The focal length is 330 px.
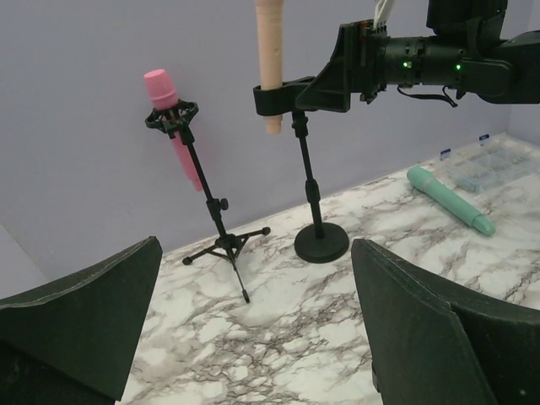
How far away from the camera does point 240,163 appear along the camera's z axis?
0.717 meters

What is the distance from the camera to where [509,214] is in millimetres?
632

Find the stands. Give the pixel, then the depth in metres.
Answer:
[227,242], 0.633 metres

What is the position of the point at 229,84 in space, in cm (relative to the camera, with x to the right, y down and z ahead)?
(-8.1, -23.2, 62.8)

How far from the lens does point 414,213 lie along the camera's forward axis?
27.32 inches

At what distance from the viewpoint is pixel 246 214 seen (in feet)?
2.574

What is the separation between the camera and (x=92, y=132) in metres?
0.596

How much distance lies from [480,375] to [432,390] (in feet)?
0.067

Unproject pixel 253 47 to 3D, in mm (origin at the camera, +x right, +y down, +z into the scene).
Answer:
(-35, -294, 608)

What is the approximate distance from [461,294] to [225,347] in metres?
0.498

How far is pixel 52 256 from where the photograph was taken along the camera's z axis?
2.259 ft

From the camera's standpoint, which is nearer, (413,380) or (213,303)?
(413,380)

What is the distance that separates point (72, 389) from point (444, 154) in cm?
86.7

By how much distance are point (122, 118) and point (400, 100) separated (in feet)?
1.942

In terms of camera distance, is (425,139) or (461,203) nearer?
(461,203)

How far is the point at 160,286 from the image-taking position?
669 millimetres

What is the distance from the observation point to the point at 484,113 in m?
0.846

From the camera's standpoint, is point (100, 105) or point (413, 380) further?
point (100, 105)
